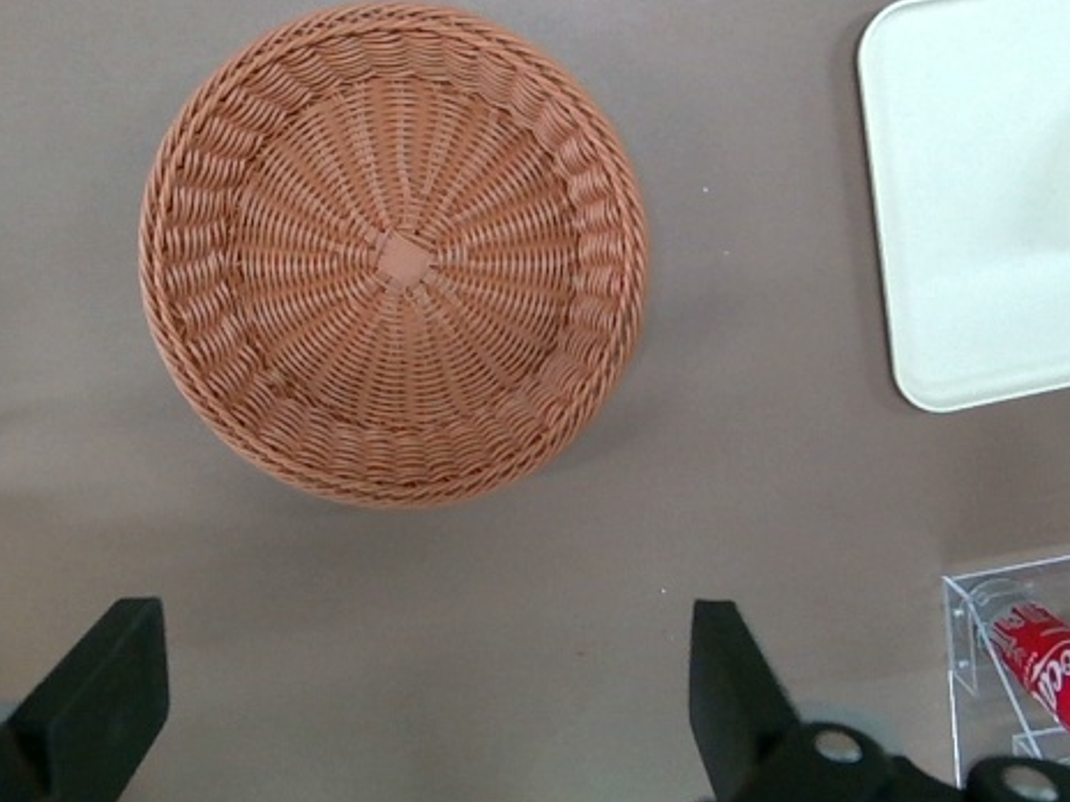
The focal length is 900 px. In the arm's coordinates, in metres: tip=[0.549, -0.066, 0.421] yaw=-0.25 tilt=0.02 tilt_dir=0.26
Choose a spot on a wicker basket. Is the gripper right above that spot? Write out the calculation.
Wicker basket: at (395, 217)
Spot straight below the gripper: (467, 311)
Offset right in the picture ~ -0.044 m
Offset up in the picture ~ 0.059 m
Picture right, in the arm's axes = (cos(yaw), sin(yaw)) = (cos(-0.25), sin(-0.25)) = (0.969, -0.247)
Picture up, in the arm's axes = (-sin(yaw), cos(yaw)) = (0.247, 0.969)
Move = offset right * picture right + offset up * picture up = -0.044 * (0.969, -0.247) + 0.059 * (0.247, 0.969) = (-0.028, 0.068) m
Goal = tip + move = (0.549, -0.066) + (-0.028, 0.068) = (0.521, 0.002) m
Length of the move = sqrt((-0.028)**2 + 0.068**2) = 0.074 m
Lined up (within 0.02 m)? 0.074 >= 0.02, so no
